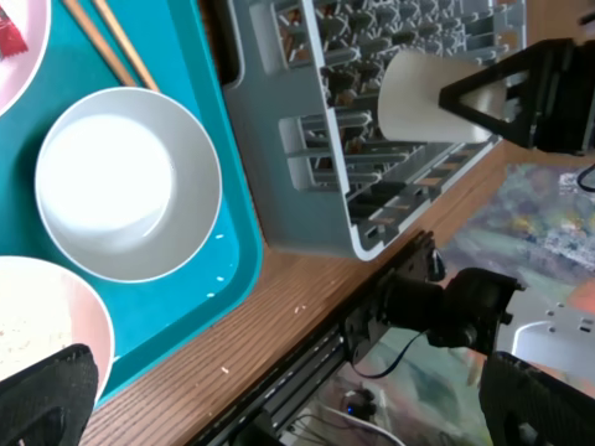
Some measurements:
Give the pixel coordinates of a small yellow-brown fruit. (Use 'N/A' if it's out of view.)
N/A
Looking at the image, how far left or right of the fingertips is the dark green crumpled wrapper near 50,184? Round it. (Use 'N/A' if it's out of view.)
N/A
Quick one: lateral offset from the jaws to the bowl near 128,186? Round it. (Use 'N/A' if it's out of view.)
Left by 11cm
